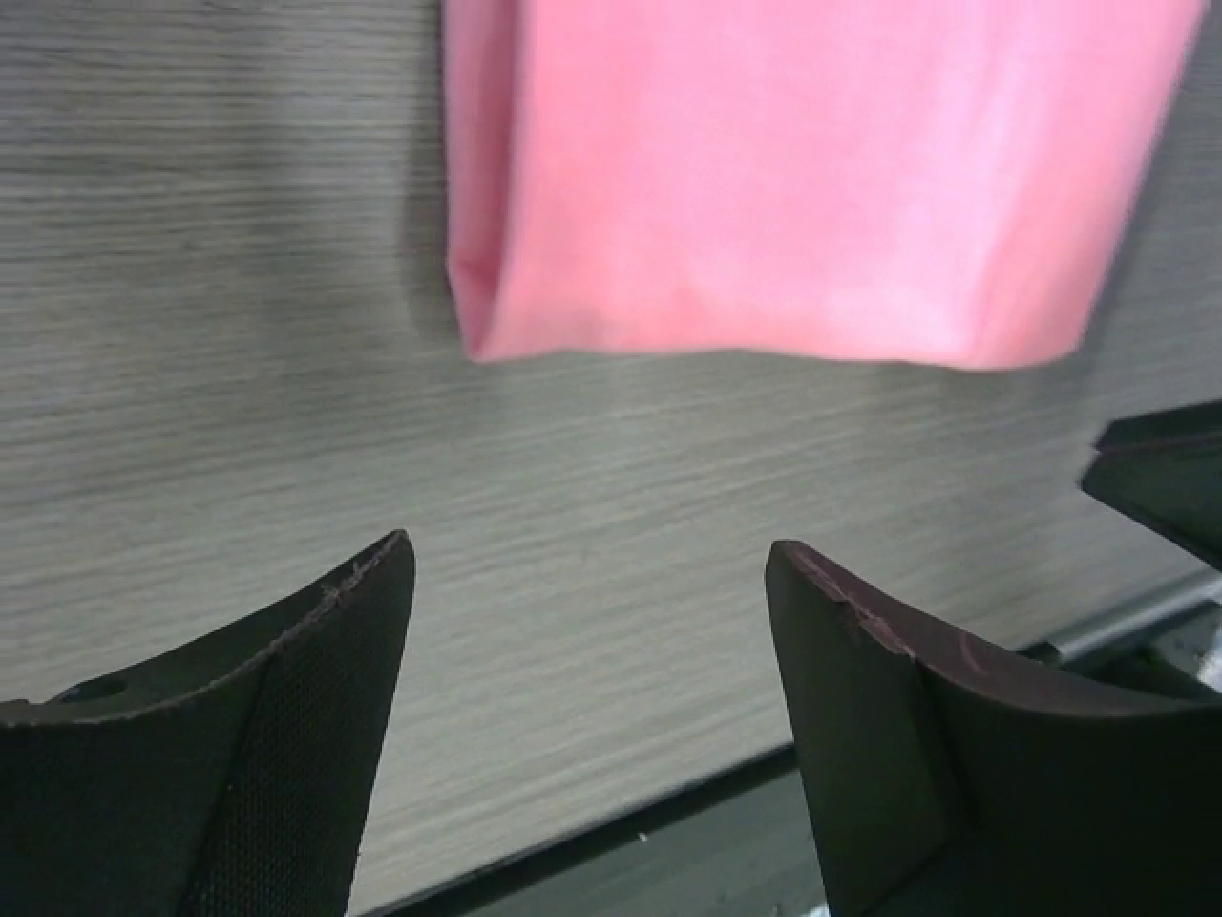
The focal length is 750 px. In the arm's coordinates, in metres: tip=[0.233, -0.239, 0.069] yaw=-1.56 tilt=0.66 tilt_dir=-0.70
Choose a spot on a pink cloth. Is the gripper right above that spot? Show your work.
Pink cloth: at (846, 180)
Going straight down, the gripper lands at: (496, 454)
Gap right in the image ≈ 0.090 m
Gap up in the image ≈ 0.068 m
Image right, in the arm's axes = (cos(yaw), sin(yaw)) = (cos(-1.56), sin(-1.56)) = (0.011, -1.000)
Image up, in the arm's axes = (-sin(yaw), cos(yaw)) = (1.000, 0.011)
Move = gap right * image right + gap up * image up = 0.090 * (0.011, -1.000) + 0.068 * (1.000, 0.011) = (0.069, -0.089) m
Target = tip + move = (0.233, -0.239) + (0.069, -0.089) = (0.302, -0.328) m
Length of the move = sqrt(0.069^2 + (-0.089)^2) = 0.113 m
Lined up (within 0.02 m)? 0.113 >= 0.02, so no
